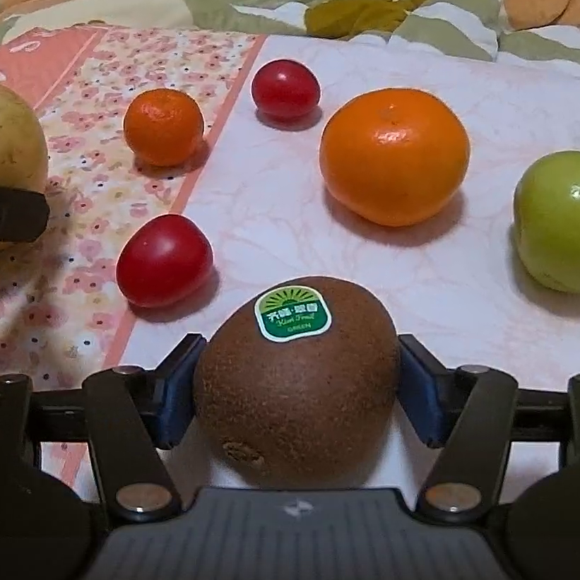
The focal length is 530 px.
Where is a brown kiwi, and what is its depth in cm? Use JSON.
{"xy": [296, 379], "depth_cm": 10.8}
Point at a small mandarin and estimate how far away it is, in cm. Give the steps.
Position in the image: (164, 126)
Endpoints: (159, 88), (168, 170)
Span in pixels = sqrt((168 - 159)^2 + (170 - 88)^2) = 82 px
Real span: about 3.7 cm
Distance = focal length * real span / span in pixels = 530 * 3.7 / 82 = 23.9 cm
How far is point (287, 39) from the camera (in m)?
0.32
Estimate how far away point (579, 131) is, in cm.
25.5
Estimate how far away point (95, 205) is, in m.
0.22
